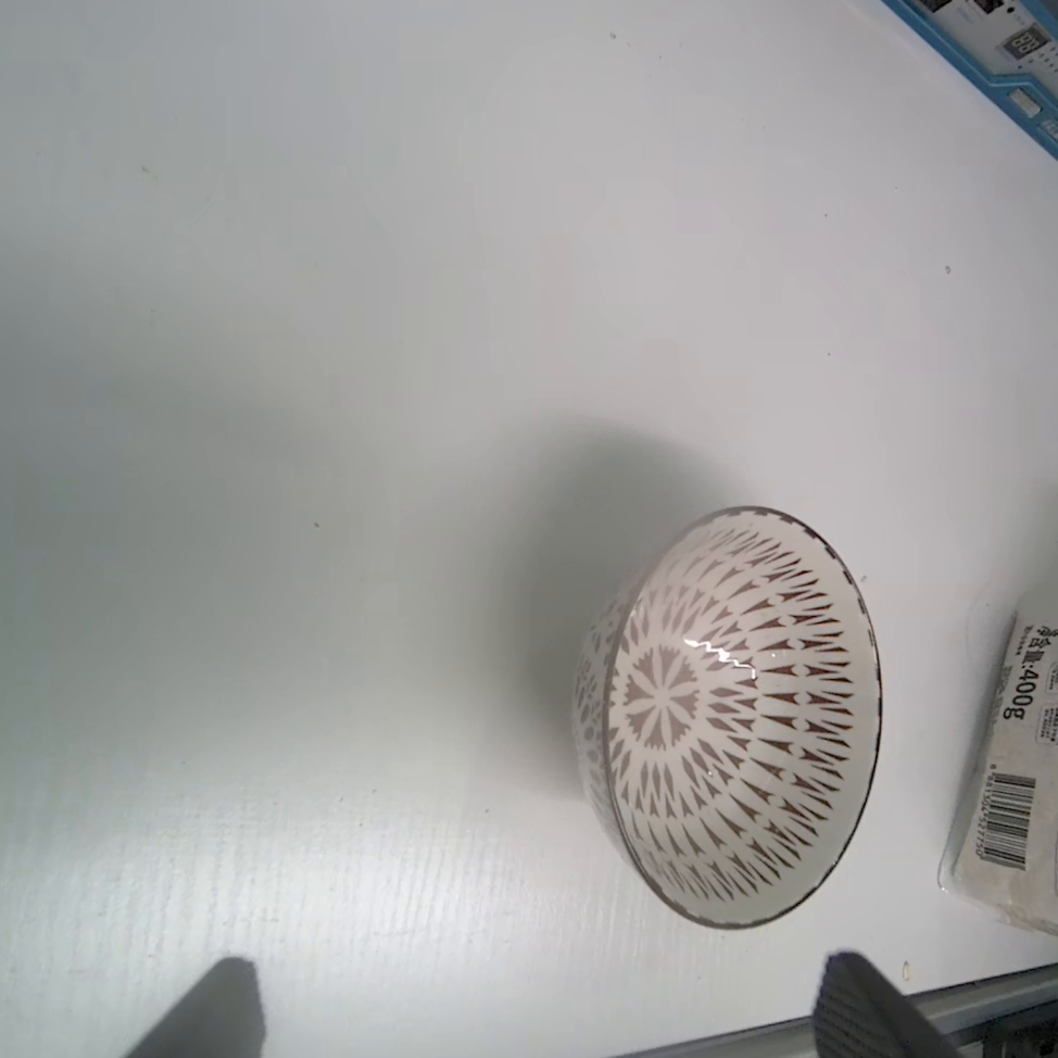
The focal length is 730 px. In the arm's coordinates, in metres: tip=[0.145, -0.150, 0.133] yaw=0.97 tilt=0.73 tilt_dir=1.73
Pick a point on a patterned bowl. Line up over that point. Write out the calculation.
Patterned bowl: at (729, 657)
Spot straight below the gripper: (287, 769)
Gap right in the image ≈ 0.149 m
Gap up in the image ≈ 0.022 m
Image right, in the arm's axes = (cos(yaw), sin(yaw)) = (cos(0.97), sin(0.97)) = (0.565, 0.825)
Image up, in the arm's axes = (-sin(yaw), cos(yaw)) = (-0.825, 0.565)
Move = gap right · image right + gap up · image up = 0.149 · (0.565, 0.825) + 0.022 · (-0.825, 0.565) = (0.066, 0.135) m
New position = tip + move = (0.145, -0.150) + (0.066, 0.135) = (0.211, -0.015) m
Length of the move = √(0.066² + 0.135²) = 0.150 m
Lined up before the move (within 0.02 m)? 0.150 ≥ 0.02, so no
